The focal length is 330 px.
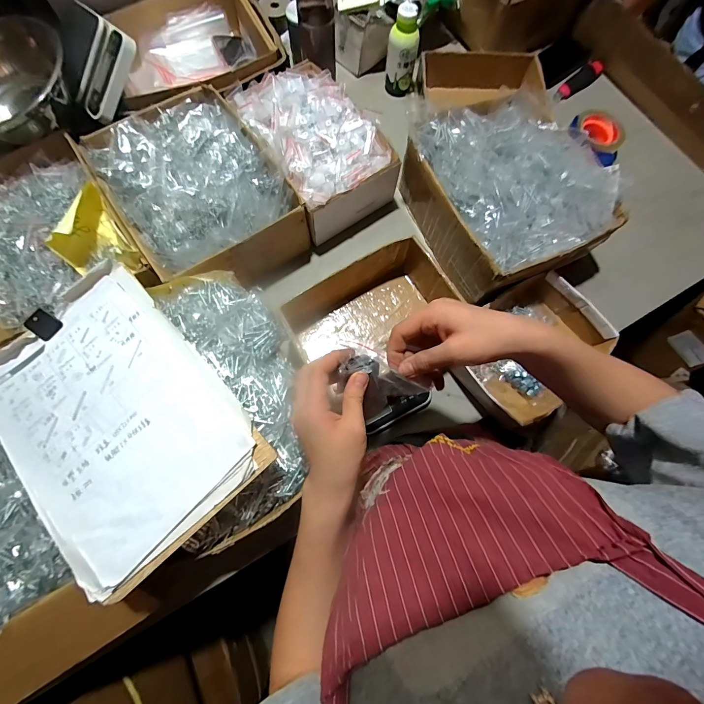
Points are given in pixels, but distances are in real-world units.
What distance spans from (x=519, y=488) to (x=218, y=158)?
631mm

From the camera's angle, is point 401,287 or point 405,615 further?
point 401,287

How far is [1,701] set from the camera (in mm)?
416

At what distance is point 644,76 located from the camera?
723 millimetres

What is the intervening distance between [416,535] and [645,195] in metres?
0.916

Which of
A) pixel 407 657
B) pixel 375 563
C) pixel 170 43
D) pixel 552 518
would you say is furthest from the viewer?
pixel 170 43

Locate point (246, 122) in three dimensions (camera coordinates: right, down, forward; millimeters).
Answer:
(-179, -391, 569)

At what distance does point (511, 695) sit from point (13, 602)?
0.509 metres

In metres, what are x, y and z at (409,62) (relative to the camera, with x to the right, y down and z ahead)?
(0.117, -0.587, 0.677)

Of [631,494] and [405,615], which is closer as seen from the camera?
[405,615]

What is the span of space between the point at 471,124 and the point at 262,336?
50.2cm

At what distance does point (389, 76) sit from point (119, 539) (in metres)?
0.916

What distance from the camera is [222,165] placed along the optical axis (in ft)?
1.828

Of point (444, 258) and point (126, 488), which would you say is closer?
point (126, 488)

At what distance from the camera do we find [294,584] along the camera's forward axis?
13.79 inches

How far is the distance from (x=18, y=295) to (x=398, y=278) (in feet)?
1.991

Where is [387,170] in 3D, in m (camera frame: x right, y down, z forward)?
(0.061, -0.317, 0.581)

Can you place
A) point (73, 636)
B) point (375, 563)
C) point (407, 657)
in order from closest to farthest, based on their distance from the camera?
point (407, 657) → point (375, 563) → point (73, 636)

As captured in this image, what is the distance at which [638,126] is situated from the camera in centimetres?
75.7

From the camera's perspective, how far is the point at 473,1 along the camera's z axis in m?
0.688

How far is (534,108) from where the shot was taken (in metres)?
0.591

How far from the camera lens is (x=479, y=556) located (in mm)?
237

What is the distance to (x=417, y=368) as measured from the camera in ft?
1.132
